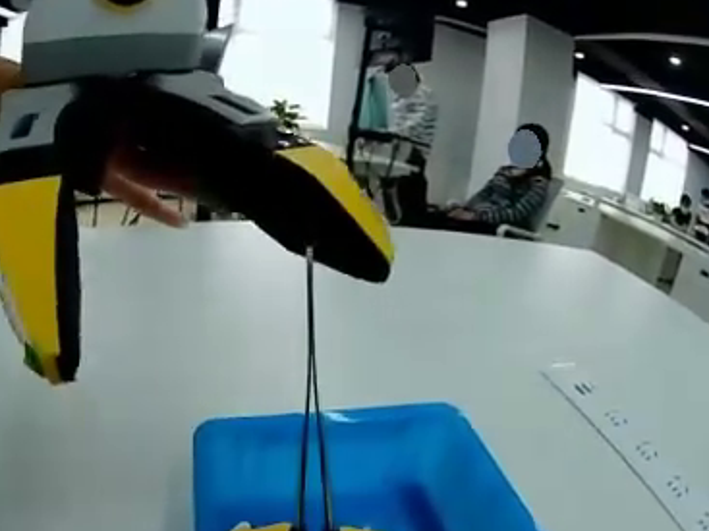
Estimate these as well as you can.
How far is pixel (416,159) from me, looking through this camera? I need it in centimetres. about 234.7 centimetres
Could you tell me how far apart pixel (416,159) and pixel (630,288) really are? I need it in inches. about 71.1 inches
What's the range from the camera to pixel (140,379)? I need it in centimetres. about 24.3 centimetres
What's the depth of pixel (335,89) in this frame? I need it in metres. about 4.187 metres
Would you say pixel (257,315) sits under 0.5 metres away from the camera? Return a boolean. true
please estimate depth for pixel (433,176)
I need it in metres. about 4.697 metres
